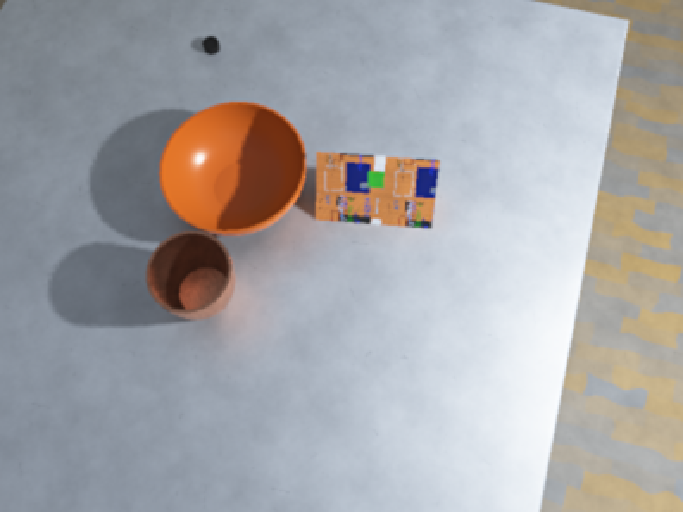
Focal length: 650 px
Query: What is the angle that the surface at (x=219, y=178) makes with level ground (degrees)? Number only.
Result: 3
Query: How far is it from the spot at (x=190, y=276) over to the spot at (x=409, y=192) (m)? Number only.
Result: 0.265
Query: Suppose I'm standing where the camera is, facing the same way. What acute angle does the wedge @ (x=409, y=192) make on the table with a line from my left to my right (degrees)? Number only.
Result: 6
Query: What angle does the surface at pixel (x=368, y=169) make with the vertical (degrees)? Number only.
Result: 35
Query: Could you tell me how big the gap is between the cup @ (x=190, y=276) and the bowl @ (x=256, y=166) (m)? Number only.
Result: 0.008
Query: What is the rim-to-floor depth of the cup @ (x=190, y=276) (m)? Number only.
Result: 0.072
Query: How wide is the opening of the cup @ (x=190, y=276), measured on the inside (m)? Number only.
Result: 0.082
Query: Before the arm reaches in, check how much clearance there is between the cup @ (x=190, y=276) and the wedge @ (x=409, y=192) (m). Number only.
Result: 0.116
